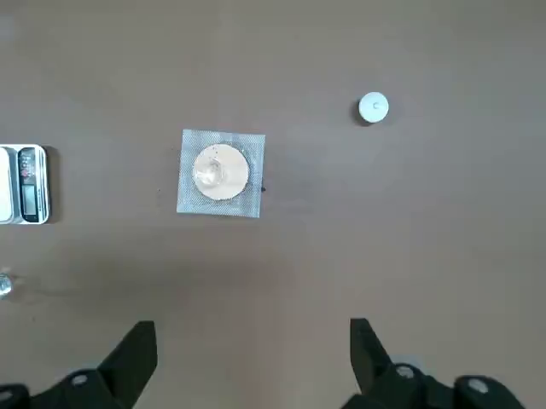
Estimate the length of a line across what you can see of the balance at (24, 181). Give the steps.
Actual size ≈ 14.6 cm
Edge pixels: (24, 145), (24, 223)
Size in the image = 223 − 145 = 78 px
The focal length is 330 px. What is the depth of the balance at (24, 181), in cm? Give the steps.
Distance = focal length × actual size ÷ size in the image = 330 × 14.6 ÷ 78 = 61.8 cm
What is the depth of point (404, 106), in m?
0.608
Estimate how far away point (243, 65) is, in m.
0.608
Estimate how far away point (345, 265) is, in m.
0.633
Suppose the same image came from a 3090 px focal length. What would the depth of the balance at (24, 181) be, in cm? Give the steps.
Distance = focal length × actual size ÷ size in the image = 3090 × 14.6 ÷ 78 = 578.4 cm
